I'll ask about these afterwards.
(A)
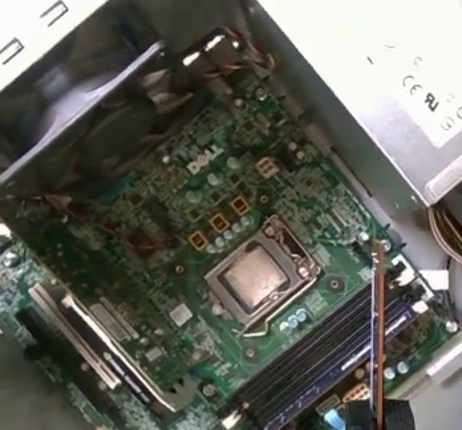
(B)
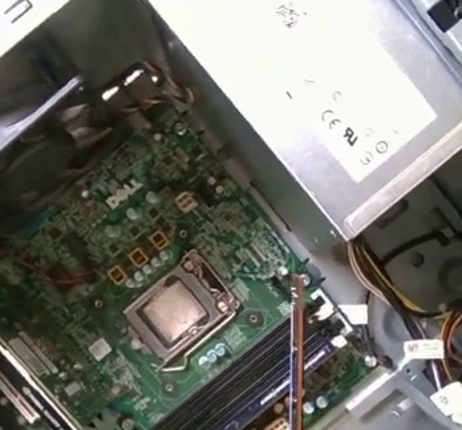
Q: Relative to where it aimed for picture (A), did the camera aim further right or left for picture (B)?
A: Right.
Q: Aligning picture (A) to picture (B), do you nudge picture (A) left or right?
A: Left.
